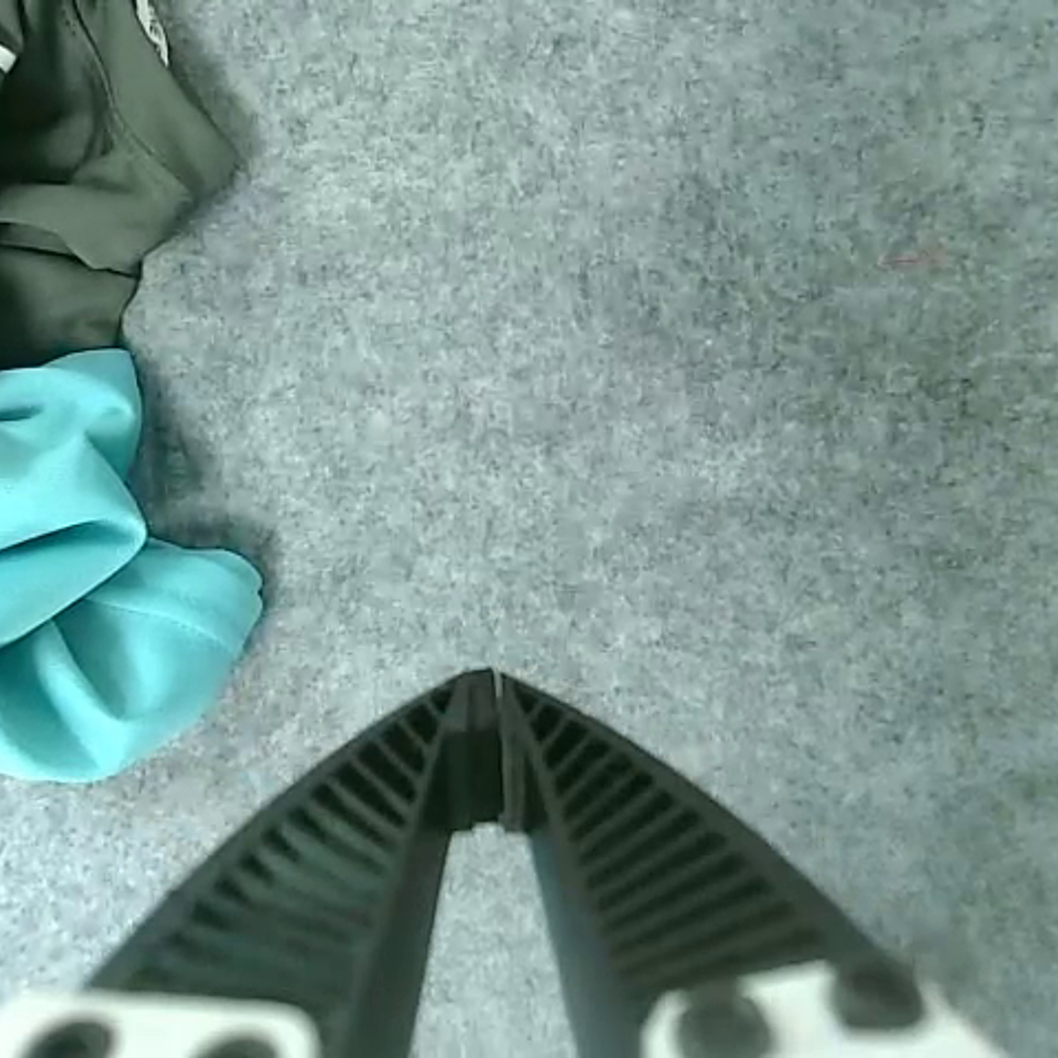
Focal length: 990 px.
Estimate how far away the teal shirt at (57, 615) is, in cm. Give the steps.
Actual size ≈ 9.8 cm
Edges: (57, 362), (57, 779)
Size in pixels = 779 - 362 = 417 px
Distance = focal length * actual size / size in pixels = 990 * 9.8 / 417 = 23.3 cm
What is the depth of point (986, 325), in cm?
24.6
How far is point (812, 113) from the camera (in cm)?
24.6
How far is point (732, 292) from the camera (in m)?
0.25
